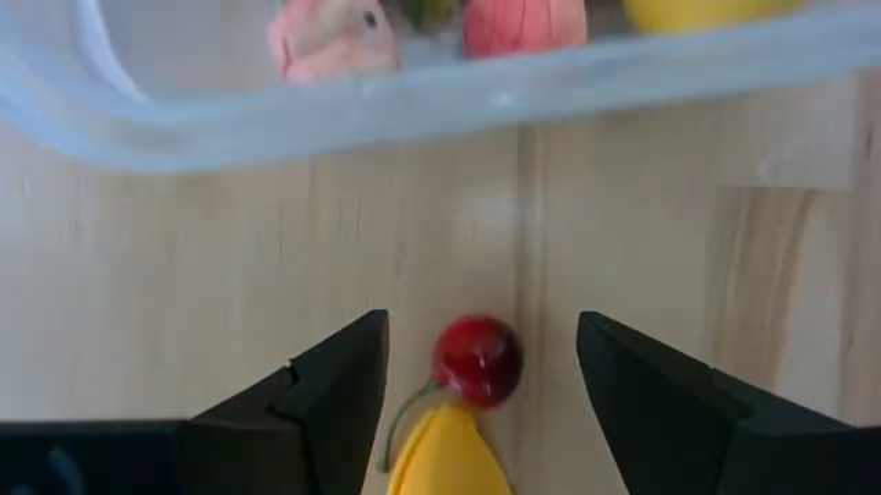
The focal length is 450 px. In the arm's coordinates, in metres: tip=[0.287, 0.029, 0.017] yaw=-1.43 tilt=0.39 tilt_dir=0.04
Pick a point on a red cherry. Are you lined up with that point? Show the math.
Red cherry: at (476, 360)
Spot straight below the gripper: (480, 323)
Gap right in the image ≈ -0.001 m
Gap up in the image ≈ -0.010 m
Image right, in the arm's axes = (cos(yaw), sin(yaw)) = (cos(-1.43), sin(-1.43)) = (0.140, -0.990)
Image up, in the arm's axes = (-sin(yaw), cos(yaw)) = (0.990, 0.140)
Move = gap right × image right + gap up × image up = -0.001 × (0.140, -0.990) + (-0.010) × (0.990, 0.140) = (-0.010, 0.000) m
New position = tip + move = (0.287, 0.029) + (-0.010, 0.000) = (0.277, 0.029) m
Length of the move = √((-0.010)² + 0.000²) = 0.010 m
Lined up (within 0.02 m)? 0.010 < 0.02, so yes
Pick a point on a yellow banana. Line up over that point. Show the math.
Yellow banana: at (443, 461)
Spot straight below the gripper: (480, 323)
Gap right in the image ≈ -0.010 m
Gap up in the image ≈ -0.037 m
Image right, in the arm's axes = (cos(yaw), sin(yaw)) = (cos(-1.43), sin(-1.43)) = (0.140, -0.990)
Image up, in the arm's axes = (-sin(yaw), cos(yaw)) = (0.990, 0.140)
Move = gap right × image right + gap up × image up = -0.010 × (0.140, -0.990) + (-0.037) × (0.990, 0.140) = (-0.038, 0.005) m
New position = tip + move = (0.287, 0.029) + (-0.038, 0.005) = (0.249, 0.034) m
Length of the move = √((-0.038)² + 0.005²) = 0.038 m
Lined up before the move (within 0.02 m)? 0.038 ≥ 0.02, so no
